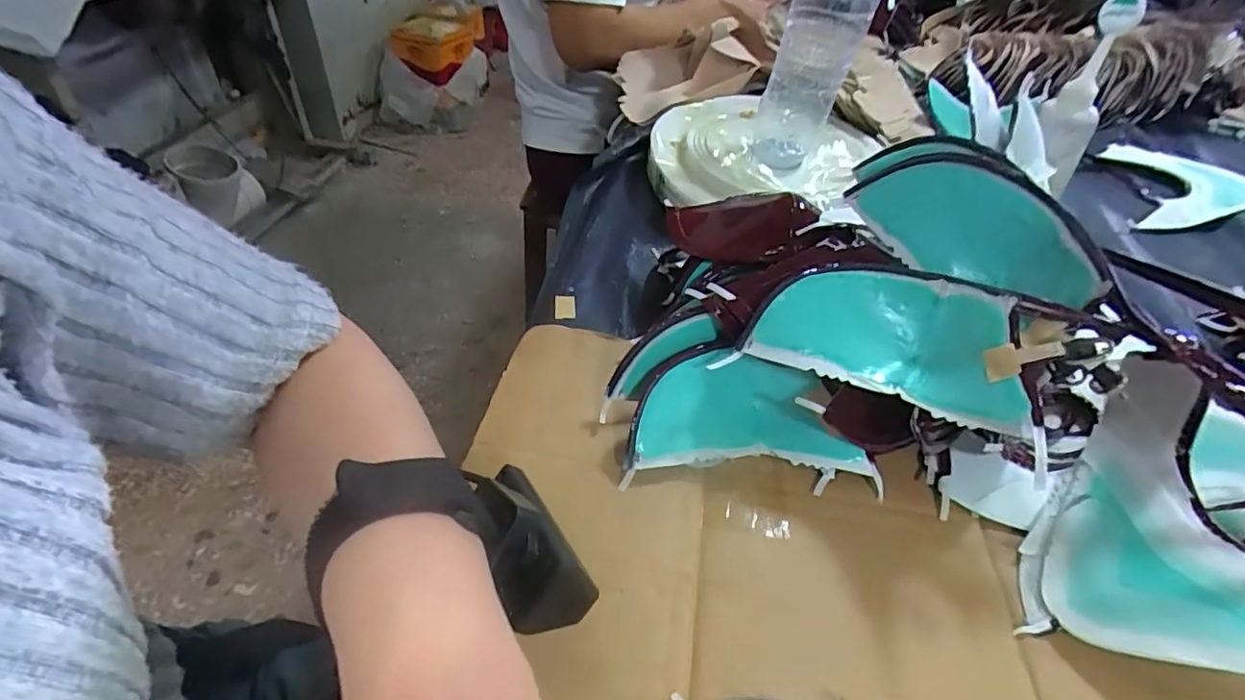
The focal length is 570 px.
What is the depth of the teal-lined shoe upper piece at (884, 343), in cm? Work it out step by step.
Edge pixels: (746, 332), (1032, 410)
Physical span: about 16.0 cm
Apparent span = sqrt((1032 - 746)^2 + (410 - 332)^2) = 296 px
Depth = focal length * physical span / apparent span = 570 * 16.0 / 296 = 30.8 cm
